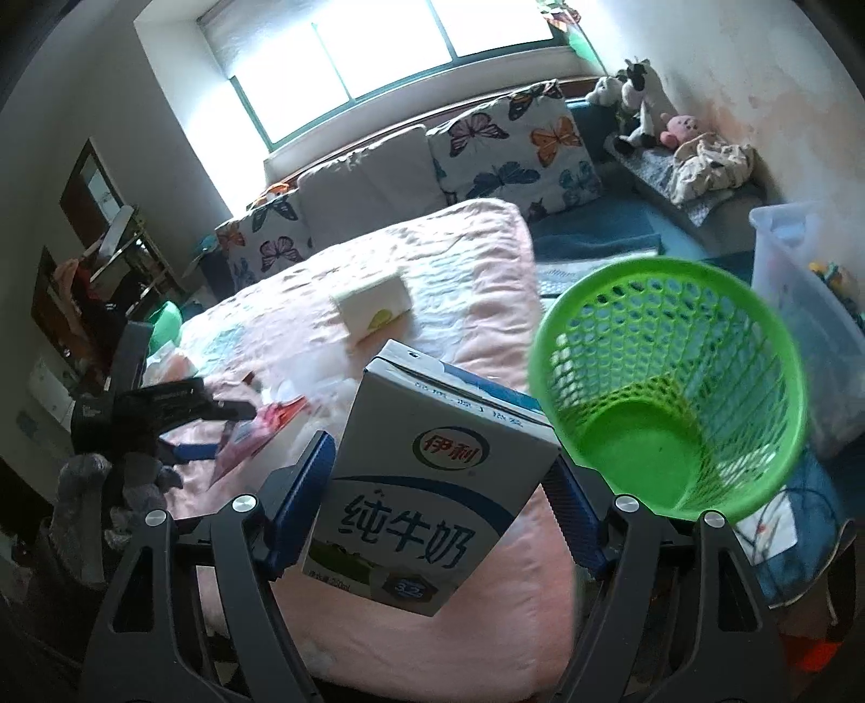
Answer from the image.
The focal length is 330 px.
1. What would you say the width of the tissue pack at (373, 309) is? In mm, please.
55 mm
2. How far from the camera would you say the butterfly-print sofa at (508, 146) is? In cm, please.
98.9 cm
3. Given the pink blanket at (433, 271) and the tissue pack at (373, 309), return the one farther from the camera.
the pink blanket
